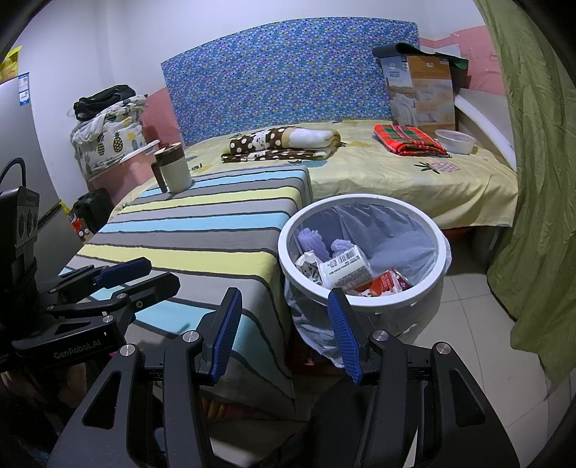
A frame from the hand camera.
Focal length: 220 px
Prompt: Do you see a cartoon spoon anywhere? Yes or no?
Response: No

Prompt: Compute the depth of the spot at <334, 118> in camera coordinates. In millimeters, please. Leave out the unit.
Response: 1359

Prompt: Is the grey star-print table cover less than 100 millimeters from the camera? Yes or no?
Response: Can't see any grey star-print table cover

Prompt: If I drew a straight line from the spot at <100, 312> to the spot at <154, 164>, how long would it be, in millimeters? Leave out the unit.
Response: 521

